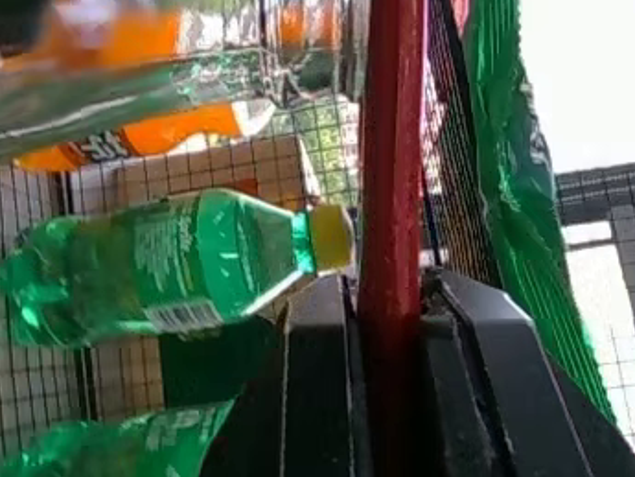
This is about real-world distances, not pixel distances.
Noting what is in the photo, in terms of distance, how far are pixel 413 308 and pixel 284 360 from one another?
0.015m

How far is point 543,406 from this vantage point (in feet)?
0.216

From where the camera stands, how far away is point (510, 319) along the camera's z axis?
77mm

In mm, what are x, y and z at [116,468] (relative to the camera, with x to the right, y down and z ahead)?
(-80, 92, 289)

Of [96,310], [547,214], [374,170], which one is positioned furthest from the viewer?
[96,310]

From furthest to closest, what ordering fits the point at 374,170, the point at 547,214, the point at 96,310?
the point at 96,310 → the point at 547,214 → the point at 374,170

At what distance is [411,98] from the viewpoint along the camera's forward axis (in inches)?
3.01

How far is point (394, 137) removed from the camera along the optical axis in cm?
7.5

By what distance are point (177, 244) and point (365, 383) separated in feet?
0.802

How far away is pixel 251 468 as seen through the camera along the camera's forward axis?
0.208 feet

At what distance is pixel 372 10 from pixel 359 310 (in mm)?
33

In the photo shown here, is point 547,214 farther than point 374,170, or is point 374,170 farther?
point 547,214

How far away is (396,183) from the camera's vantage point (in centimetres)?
7.5

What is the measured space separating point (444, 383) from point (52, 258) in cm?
28.2

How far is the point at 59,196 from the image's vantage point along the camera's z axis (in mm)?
396

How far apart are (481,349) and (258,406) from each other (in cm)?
2.3

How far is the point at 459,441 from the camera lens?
0.064 m

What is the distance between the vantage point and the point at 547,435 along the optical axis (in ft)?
0.207

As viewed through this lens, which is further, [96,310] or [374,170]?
[96,310]

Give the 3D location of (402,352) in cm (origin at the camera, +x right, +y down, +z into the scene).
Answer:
(0.9, 1.2, 7.6)

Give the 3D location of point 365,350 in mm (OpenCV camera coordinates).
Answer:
(5, 12, 77)
